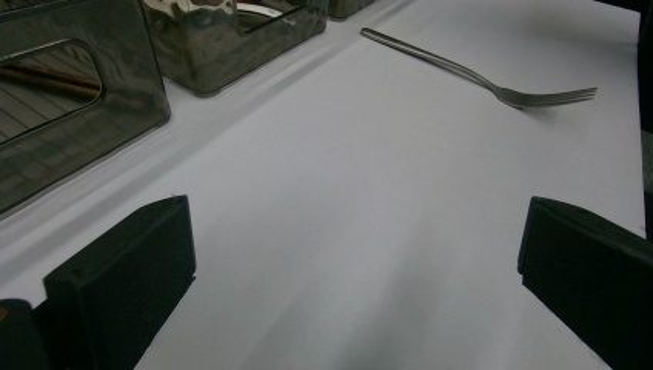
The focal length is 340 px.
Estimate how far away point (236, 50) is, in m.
0.222
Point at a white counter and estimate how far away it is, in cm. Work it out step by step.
Pixel: (370, 191)
Opposite edges: (62, 184), (641, 184)
Apparent size = 641 - 62 = 579 px
True size ≈ 33.8 cm
Distance from the camera = focal length × true size / apparent size = 340 × 33.8 / 579 = 19.8 cm
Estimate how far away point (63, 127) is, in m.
0.153
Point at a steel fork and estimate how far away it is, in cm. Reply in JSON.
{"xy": [515, 97], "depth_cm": 25.5}
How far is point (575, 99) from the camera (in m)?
0.232
